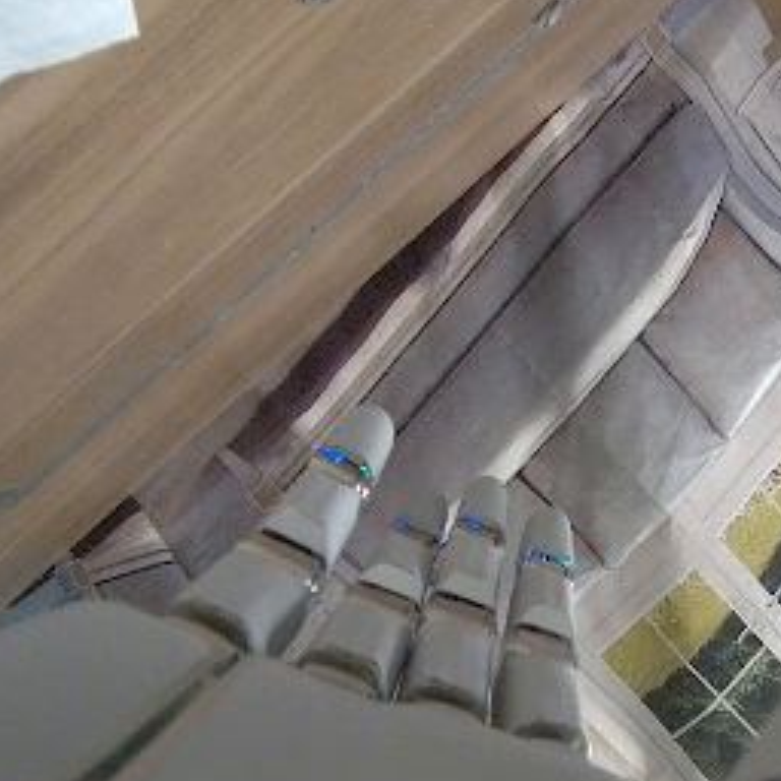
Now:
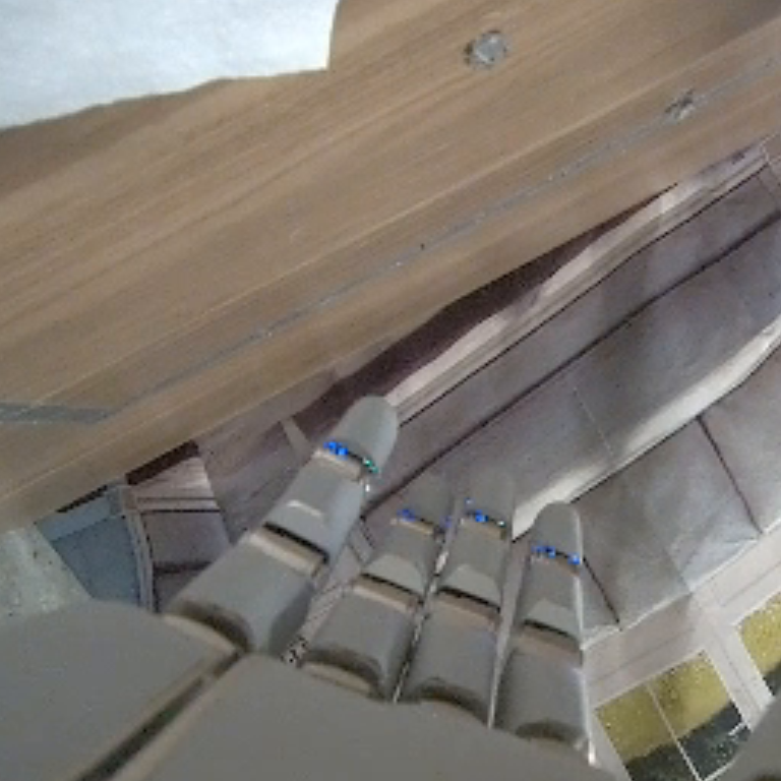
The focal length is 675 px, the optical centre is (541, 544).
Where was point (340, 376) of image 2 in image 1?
[266, 391]
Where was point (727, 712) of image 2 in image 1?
[729, 622]
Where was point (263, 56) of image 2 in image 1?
[59, 34]
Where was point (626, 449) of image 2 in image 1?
[575, 389]
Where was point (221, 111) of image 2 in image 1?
[32, 115]
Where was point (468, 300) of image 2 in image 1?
[380, 277]
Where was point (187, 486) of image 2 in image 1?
[136, 545]
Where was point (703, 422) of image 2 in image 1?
[644, 342]
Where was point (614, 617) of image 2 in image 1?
[600, 560]
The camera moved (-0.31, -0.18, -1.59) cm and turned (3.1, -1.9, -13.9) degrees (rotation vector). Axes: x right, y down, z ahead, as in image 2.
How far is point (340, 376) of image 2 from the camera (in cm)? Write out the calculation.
In image 1: (266, 391)
Lens distortion: small, but non-square pixels can throw off triangulation
Depth by eye ≈ 70.3 cm
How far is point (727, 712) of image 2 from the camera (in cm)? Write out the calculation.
In image 1: (729, 622)
Lens distortion: small, but non-square pixels can throw off triangulation
Depth by eye ≈ 76.4 cm
